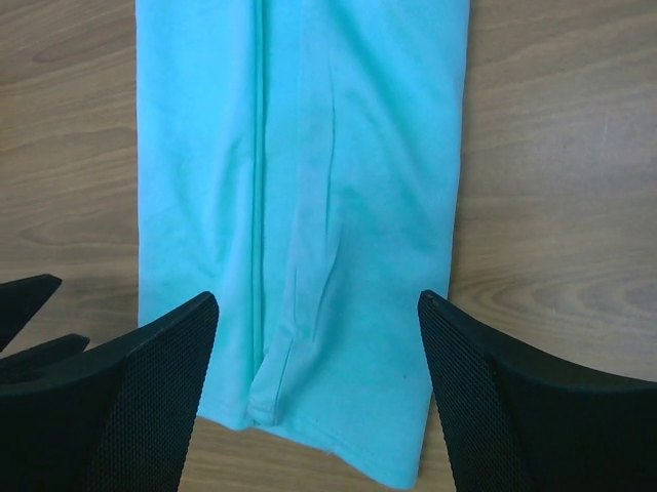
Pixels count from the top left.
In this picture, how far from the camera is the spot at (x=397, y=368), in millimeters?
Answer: 236 mm.
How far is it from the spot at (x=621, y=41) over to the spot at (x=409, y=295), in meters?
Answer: 0.16 m.
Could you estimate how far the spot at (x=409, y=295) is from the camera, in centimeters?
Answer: 23 cm.
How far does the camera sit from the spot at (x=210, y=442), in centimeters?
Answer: 31 cm.
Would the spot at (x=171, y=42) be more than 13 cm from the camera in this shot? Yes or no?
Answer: Yes.
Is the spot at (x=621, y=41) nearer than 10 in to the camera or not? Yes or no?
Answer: Yes.
